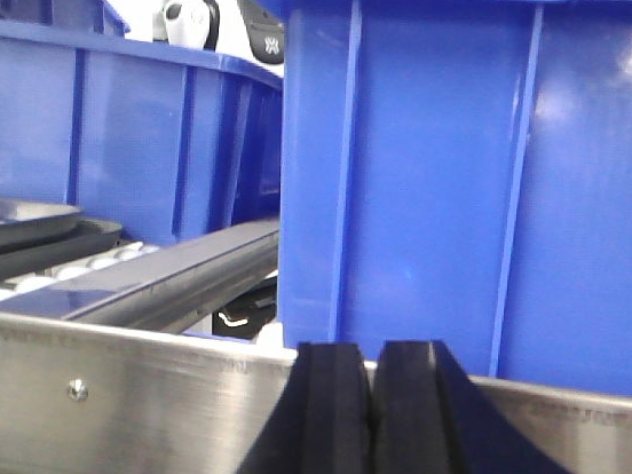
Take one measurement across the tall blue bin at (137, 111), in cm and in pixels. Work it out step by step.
True size ≈ 15.4 cm
Opposite edges: (120, 222), (148, 44)
Size in the image = √((148 − 120)² + (222 − 44)²) = 180 px
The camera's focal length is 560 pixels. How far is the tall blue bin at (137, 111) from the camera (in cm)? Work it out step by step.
Depth = focal length × true size ÷ size in the image = 560 × 15.4 ÷ 180 = 47.9 cm
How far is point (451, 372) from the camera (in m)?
0.102
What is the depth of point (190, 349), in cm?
21.1
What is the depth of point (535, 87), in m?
0.207
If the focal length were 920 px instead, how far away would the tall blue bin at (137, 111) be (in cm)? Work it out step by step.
Depth = focal length × true size ÷ size in the image = 920 × 15.4 ÷ 180 = 78.7 cm
